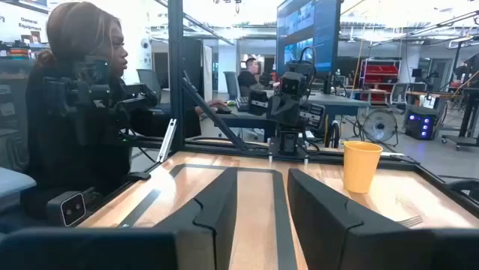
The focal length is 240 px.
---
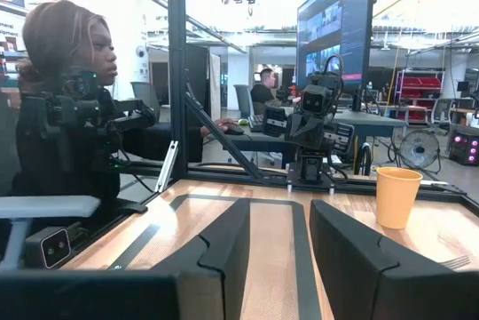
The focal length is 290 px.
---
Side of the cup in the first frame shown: right.
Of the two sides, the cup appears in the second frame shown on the right.
